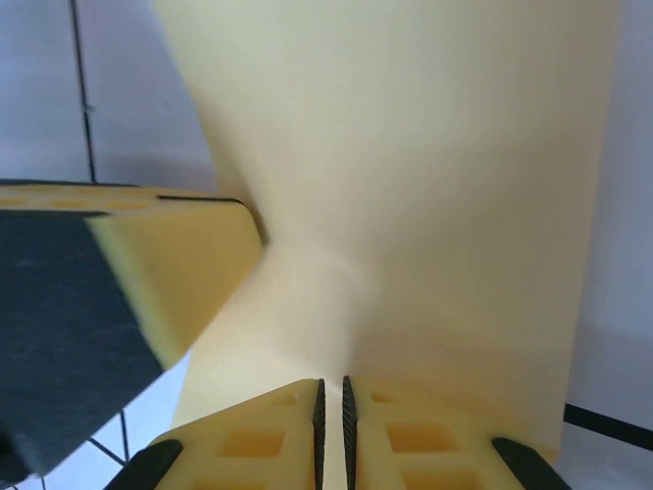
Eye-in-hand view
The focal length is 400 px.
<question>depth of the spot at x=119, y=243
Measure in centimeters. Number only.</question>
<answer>7.5</answer>
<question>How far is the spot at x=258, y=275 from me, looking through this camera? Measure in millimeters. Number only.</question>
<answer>115</answer>
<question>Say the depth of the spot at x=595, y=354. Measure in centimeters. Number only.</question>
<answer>7.4</answer>
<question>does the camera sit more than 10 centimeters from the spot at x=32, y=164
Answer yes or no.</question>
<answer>Yes.</answer>
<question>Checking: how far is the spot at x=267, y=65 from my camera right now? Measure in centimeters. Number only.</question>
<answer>9.8</answer>
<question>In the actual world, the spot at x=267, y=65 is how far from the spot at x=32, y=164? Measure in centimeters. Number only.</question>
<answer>13.5</answer>
